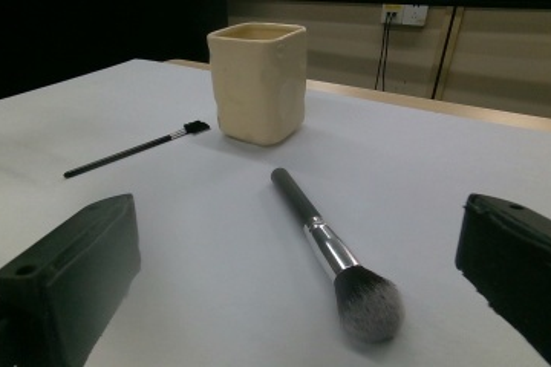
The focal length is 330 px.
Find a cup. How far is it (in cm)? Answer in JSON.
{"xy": [257, 49], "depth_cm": 29.3}
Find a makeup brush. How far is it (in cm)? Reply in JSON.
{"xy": [369, 306], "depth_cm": 16.5}
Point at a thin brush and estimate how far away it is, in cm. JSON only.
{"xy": [196, 126], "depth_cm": 40.0}
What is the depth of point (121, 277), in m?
0.079
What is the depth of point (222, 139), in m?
0.374
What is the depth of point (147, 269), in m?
0.222
